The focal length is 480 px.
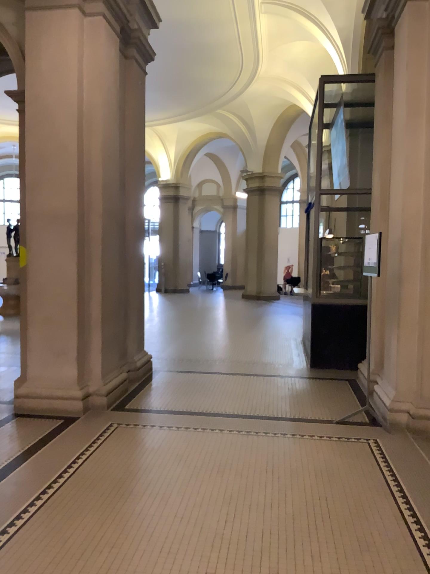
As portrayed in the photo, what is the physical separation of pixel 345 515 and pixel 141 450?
1.67m

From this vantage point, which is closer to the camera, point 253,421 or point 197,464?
point 197,464

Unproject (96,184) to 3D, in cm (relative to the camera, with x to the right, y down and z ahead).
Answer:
(-119, -98, 488)

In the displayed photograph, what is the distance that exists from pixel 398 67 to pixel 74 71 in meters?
3.12

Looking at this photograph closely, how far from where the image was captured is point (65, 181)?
4.80m

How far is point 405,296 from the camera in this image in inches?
175

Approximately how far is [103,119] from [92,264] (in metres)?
1.49

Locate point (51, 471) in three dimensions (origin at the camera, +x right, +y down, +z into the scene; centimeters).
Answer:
(-117, 137, 346)

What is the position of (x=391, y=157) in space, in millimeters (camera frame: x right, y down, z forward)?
(1695, -1178, 4586)

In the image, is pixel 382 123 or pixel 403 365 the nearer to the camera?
pixel 403 365

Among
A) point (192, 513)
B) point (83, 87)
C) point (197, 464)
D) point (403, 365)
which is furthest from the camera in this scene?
point (83, 87)

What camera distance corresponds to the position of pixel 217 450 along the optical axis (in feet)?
12.7

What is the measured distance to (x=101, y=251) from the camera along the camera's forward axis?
16.2ft

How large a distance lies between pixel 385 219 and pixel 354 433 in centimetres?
206

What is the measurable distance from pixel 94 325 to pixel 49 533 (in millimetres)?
2471

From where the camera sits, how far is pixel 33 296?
476cm

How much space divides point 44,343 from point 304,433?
8.72ft

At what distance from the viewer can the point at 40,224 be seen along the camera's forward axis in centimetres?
474

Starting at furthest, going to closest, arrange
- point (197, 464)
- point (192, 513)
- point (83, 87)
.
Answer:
point (83, 87)
point (197, 464)
point (192, 513)

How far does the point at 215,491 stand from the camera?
10.5ft

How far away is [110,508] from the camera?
2.96 m

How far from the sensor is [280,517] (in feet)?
9.48

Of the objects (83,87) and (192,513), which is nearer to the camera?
(192,513)
